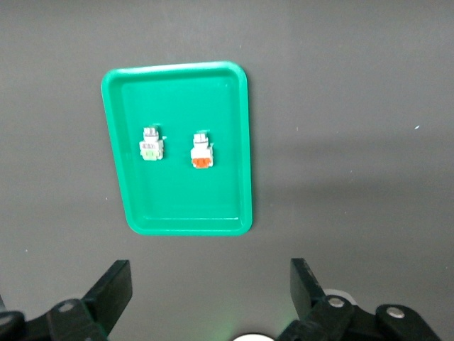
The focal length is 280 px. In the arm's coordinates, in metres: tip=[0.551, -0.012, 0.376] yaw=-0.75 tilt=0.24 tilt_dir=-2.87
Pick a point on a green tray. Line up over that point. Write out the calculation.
Green tray: at (174, 198)
Going straight down, the gripper lands at: (247, 151)
Error right in the image ≈ -0.157 m
Error up in the image ≈ -0.108 m
Image right, in the arm's axes = (cos(yaw), sin(yaw)) = (cos(-0.75), sin(-0.75)) = (0.732, -0.682)
Image up, in the arm's axes = (-sin(yaw), cos(yaw)) = (0.682, 0.732)
Move = error right × image right + error up × image up = -0.157 × (0.732, -0.682) + (-0.108) × (0.682, 0.732) = (-0.189, 0.028) m
New position = tip + move = (0.551, -0.012) + (-0.189, 0.028) = (0.362, 0.016) m
Distance to move = √((-0.189)² + 0.028²) = 0.191 m
Already lined up (within 0.02 m)? 0.191 ≥ 0.02, so no
